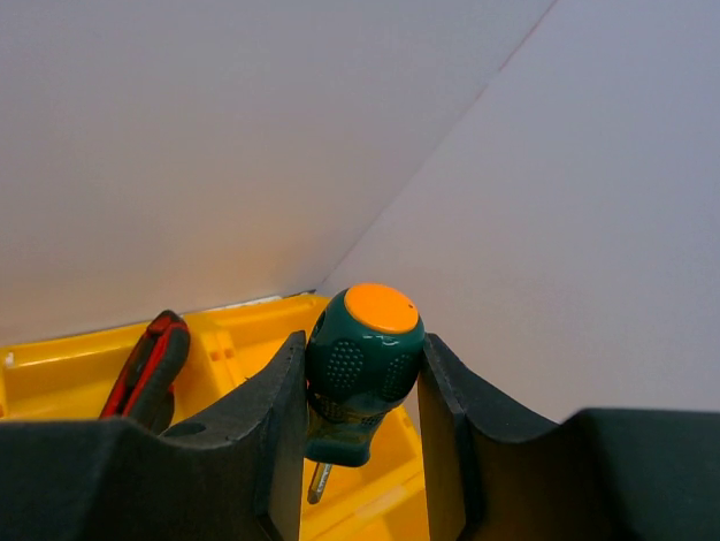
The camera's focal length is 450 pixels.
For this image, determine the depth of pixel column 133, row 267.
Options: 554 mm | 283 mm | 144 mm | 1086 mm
283 mm
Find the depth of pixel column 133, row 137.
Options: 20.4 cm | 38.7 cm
20.4 cm
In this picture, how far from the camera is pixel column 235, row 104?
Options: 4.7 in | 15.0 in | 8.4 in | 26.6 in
8.4 in
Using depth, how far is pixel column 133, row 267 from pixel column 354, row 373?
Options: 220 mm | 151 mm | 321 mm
220 mm
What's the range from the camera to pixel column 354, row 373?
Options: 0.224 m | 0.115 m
0.115 m
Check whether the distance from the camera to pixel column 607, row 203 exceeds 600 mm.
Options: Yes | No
No
